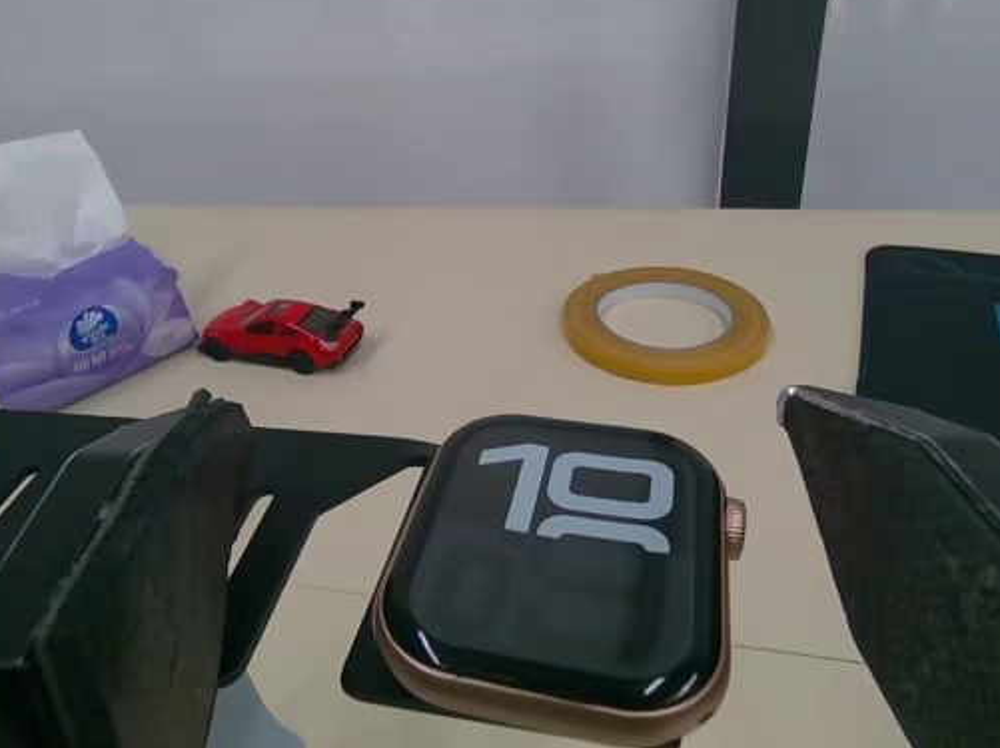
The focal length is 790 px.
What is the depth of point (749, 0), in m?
0.651
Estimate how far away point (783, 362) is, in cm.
41.8
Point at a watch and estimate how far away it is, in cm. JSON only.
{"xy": [551, 601], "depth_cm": 8.2}
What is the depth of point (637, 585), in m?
0.082
